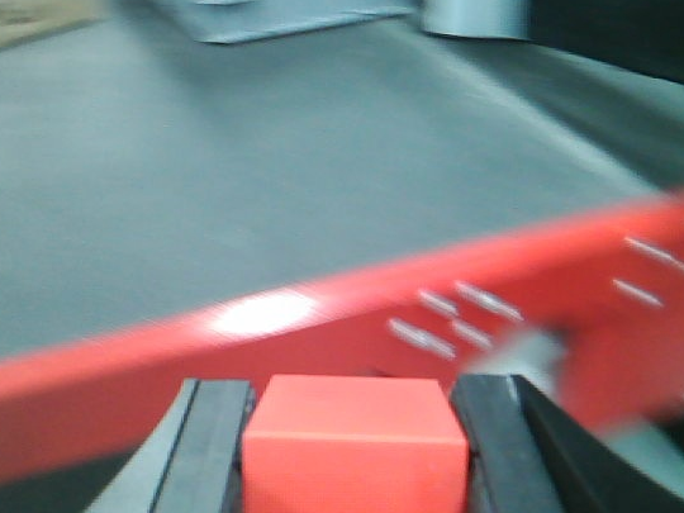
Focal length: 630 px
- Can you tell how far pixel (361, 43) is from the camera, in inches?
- 41.5 in
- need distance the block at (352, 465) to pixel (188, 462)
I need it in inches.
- 0.9 in
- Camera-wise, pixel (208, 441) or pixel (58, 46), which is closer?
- pixel (208, 441)
